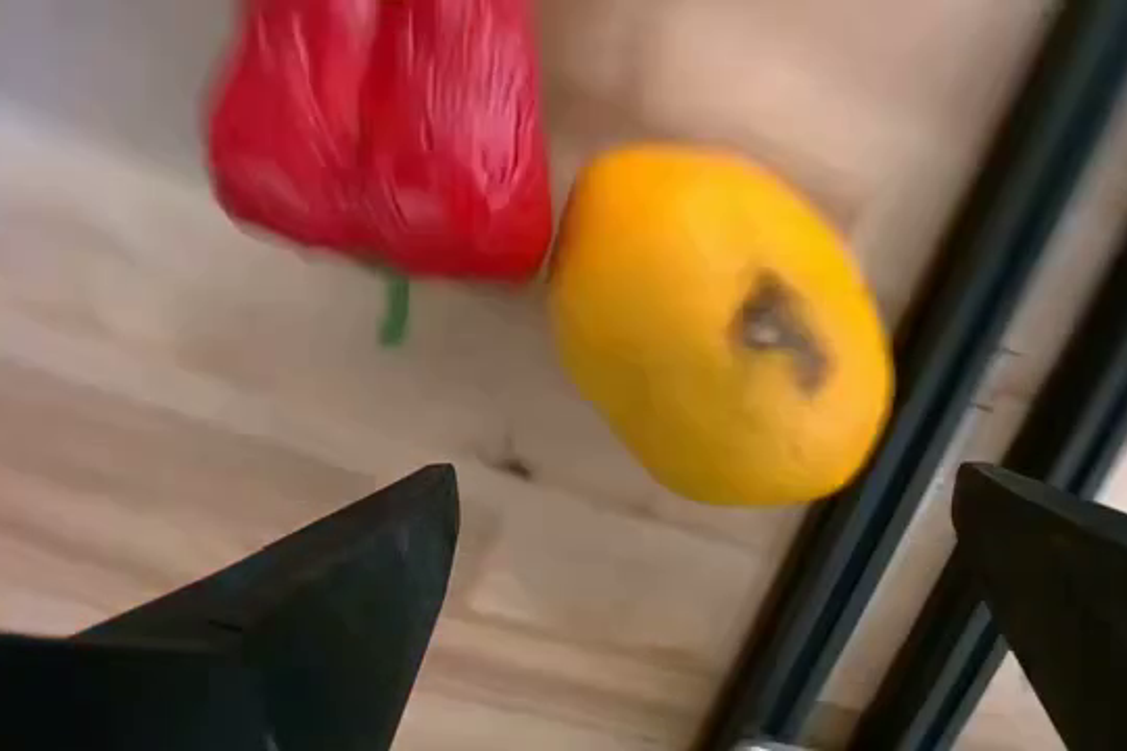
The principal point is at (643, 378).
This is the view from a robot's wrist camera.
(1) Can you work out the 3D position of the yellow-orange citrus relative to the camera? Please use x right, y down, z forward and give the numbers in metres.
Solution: [0.013, -0.011, 0.132]
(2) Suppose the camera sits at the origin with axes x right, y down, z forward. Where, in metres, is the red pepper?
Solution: [-0.045, -0.041, 0.112]
